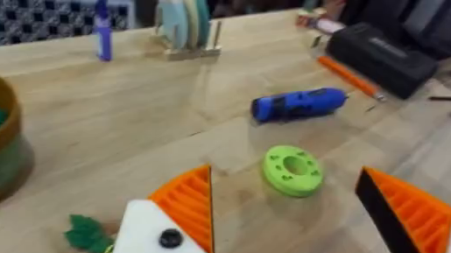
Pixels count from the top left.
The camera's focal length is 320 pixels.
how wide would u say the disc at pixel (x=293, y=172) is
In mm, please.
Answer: 87 mm
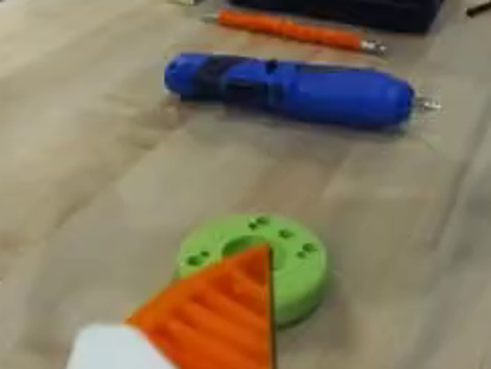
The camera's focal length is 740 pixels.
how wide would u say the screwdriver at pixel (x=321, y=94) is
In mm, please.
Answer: 43 mm
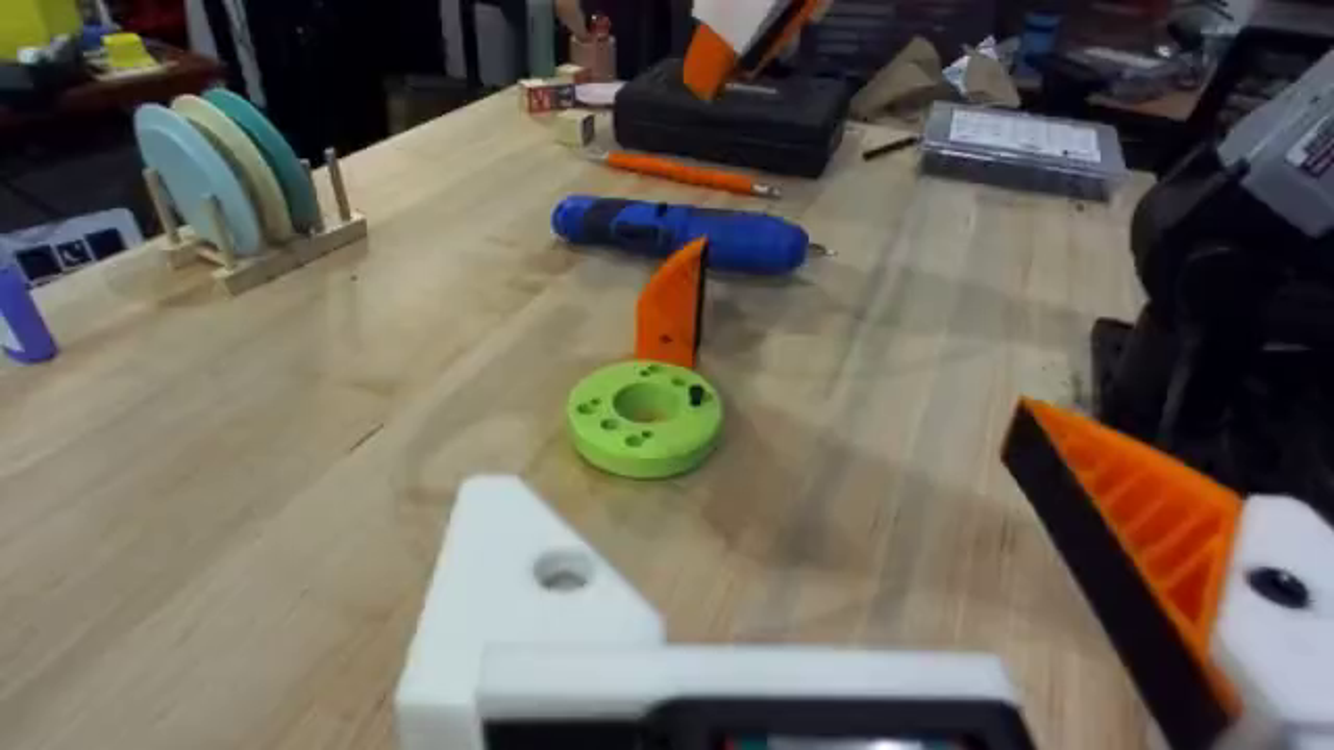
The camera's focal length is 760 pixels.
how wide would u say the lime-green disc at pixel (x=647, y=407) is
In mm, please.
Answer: 84 mm
